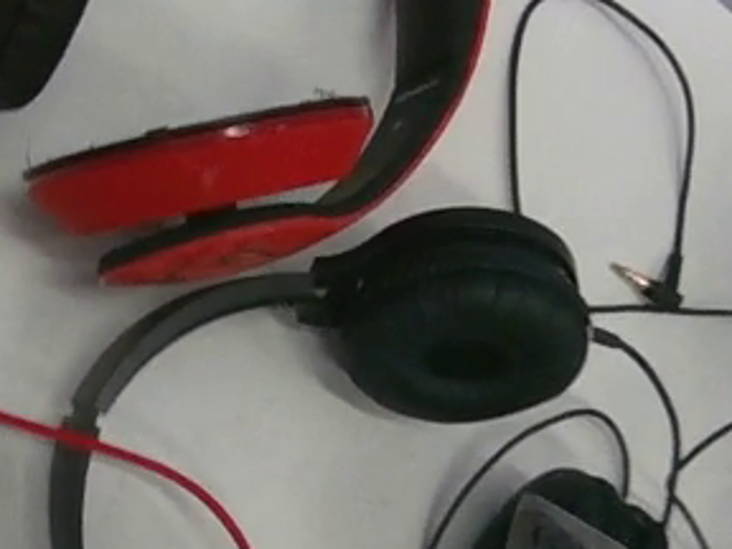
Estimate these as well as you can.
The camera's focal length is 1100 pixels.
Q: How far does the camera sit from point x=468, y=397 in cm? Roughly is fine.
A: Roughly 32 centimetres.
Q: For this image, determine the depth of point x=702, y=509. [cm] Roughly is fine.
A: 42 centimetres, roughly.
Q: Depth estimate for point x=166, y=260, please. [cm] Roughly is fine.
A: Close to 25 centimetres.
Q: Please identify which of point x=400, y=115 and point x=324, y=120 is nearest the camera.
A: Point x=324, y=120 is closest.
